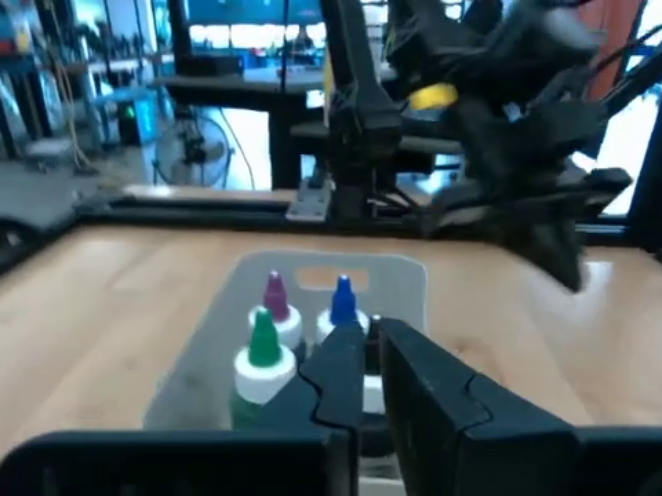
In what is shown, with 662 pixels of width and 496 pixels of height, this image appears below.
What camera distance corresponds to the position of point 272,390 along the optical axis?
0.636ft

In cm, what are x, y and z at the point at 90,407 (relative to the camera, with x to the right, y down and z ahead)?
(-16.5, 10.9, 30.1)

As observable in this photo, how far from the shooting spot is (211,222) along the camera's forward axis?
0.58 m

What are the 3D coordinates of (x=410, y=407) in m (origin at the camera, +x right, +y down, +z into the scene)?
(0.014, 0.029, 0.080)

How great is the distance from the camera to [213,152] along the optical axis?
3.19m

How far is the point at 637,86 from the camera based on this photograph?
0.48m

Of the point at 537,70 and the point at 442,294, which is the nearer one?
the point at 537,70

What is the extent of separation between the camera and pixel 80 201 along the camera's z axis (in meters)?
0.61

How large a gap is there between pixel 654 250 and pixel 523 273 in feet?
0.60

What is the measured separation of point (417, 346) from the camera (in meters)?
0.09

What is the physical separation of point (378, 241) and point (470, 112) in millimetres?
208

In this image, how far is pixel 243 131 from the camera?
3.27 meters

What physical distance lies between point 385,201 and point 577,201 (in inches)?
10.39

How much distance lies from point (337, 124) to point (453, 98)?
0.16 m

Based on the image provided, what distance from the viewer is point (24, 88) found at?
3.70 metres

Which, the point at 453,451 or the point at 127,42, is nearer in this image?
the point at 453,451

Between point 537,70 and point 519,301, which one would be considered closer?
point 537,70
